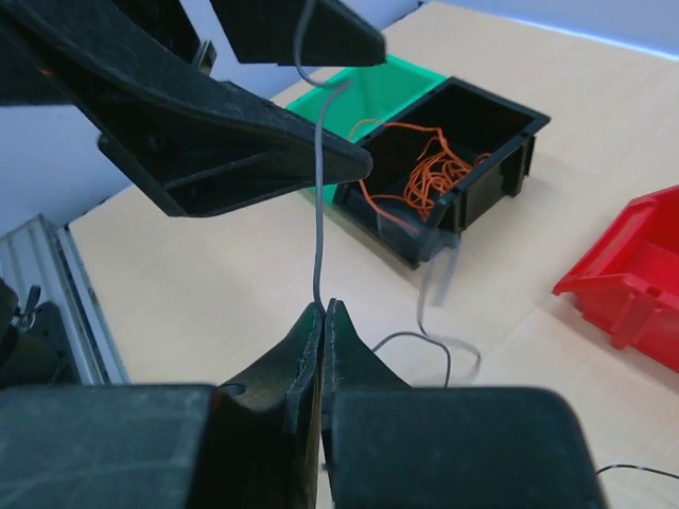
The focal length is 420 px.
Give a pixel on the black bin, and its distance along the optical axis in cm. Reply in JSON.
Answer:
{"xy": [501, 119], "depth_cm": 40.5}

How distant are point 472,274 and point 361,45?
251mm

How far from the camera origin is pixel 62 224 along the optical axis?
2.013 feet

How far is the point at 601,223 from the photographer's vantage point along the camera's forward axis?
381 millimetres

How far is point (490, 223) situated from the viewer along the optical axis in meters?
0.409

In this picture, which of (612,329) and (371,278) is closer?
(612,329)

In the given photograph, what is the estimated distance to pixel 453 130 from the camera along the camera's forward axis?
467 millimetres

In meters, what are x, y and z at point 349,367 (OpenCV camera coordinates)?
(0.002, 0.023, 0.086)

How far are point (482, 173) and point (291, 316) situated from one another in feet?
0.697

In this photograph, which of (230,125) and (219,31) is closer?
(230,125)

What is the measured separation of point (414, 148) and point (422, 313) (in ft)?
0.602

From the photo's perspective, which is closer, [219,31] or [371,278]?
[371,278]

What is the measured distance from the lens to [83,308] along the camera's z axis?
47.3cm

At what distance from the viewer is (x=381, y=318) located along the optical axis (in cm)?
37.4

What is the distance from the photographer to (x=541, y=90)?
51.2cm

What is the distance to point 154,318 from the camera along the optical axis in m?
0.434

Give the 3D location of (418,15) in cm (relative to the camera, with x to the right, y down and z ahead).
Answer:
(13.1, -41.2, 70.6)

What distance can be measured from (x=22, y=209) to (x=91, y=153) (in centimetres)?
12.2
